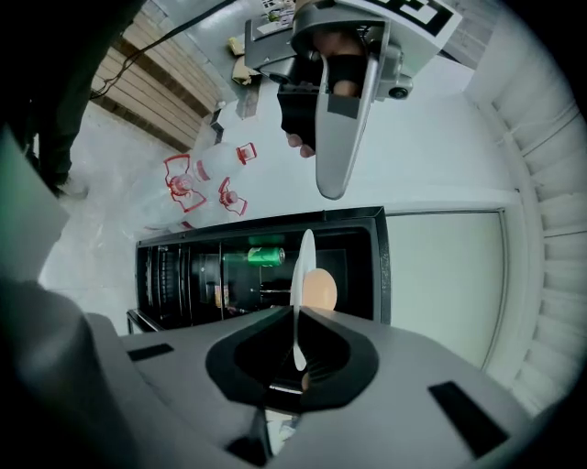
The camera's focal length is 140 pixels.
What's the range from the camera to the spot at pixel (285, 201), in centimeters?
~81.9 centimeters
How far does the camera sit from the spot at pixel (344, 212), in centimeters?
~23.8 centimeters
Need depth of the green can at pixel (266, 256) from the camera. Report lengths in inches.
~17.0 inches
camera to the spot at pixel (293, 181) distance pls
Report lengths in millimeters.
~816 millimeters
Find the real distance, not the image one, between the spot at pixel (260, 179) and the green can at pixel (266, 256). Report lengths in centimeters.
~64.0 centimeters
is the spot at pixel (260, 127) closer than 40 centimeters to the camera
no
